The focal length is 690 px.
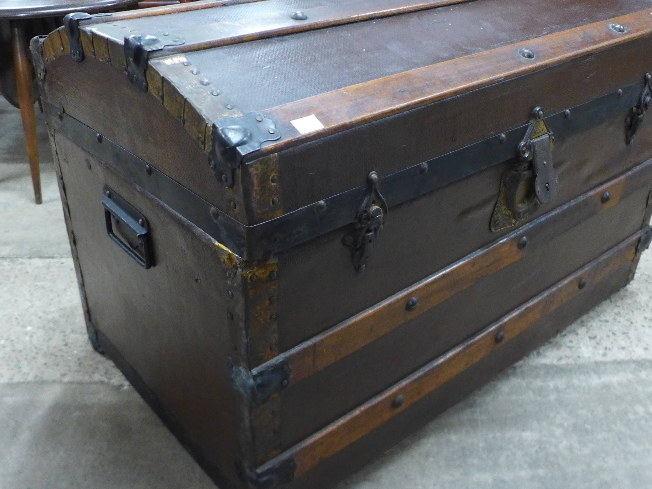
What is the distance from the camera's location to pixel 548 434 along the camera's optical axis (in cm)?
148

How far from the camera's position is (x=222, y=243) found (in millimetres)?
1013

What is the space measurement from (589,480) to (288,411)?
2.14ft

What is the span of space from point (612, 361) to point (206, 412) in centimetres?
101

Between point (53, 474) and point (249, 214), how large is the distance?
0.81 meters

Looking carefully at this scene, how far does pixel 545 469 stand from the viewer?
1.39m

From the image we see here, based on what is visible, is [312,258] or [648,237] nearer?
[312,258]

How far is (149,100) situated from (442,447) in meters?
0.91

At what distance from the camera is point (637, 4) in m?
1.56

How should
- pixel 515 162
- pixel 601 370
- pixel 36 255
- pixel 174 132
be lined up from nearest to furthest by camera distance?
pixel 174 132 < pixel 515 162 < pixel 601 370 < pixel 36 255

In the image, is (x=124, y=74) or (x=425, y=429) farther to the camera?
(x=425, y=429)

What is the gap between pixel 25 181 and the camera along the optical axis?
2589 mm

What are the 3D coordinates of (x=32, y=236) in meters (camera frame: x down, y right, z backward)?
(-0.03, -0.94, -2.23)

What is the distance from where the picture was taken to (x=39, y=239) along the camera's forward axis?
221 centimetres

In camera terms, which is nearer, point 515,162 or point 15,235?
point 515,162

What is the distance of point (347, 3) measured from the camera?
53.2 inches

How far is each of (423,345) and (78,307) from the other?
1.02 meters

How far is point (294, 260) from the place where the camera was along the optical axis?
1040mm

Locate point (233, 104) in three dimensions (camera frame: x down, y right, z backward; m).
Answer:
(-0.20, -0.13, -0.97)

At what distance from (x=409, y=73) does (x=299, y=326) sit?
0.45 m

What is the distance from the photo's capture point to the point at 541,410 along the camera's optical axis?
154 centimetres

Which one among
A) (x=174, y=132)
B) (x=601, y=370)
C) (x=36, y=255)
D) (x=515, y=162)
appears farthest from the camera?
(x=36, y=255)

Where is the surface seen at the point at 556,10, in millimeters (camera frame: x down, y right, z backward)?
(-510, 501, -1465)
